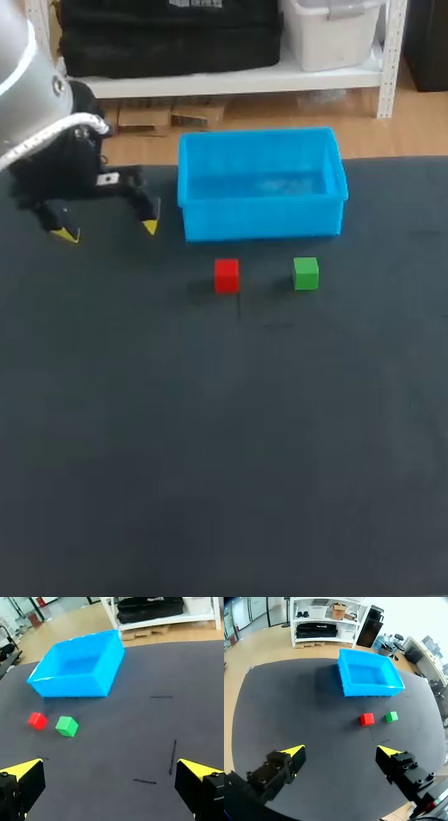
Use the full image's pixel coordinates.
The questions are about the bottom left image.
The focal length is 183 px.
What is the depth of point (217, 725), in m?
0.260
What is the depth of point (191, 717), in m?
0.290
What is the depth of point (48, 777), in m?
0.318
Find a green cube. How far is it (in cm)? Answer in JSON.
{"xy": [65, 727], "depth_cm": 34.8}
